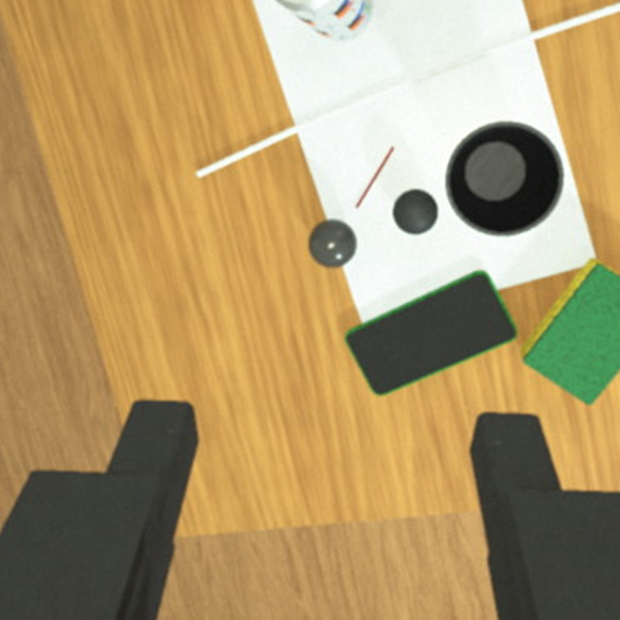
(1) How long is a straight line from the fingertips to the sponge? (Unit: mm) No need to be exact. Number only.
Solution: 401
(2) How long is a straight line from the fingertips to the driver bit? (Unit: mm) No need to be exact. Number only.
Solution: 399
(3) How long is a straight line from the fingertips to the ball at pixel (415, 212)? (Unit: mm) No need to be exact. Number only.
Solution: 360
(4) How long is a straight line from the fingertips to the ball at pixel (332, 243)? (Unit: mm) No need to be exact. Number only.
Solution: 364
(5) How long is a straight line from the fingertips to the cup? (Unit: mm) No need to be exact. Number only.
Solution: 400
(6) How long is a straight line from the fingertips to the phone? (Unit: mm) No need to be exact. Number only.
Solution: 403
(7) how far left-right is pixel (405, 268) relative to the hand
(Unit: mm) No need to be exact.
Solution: right 55
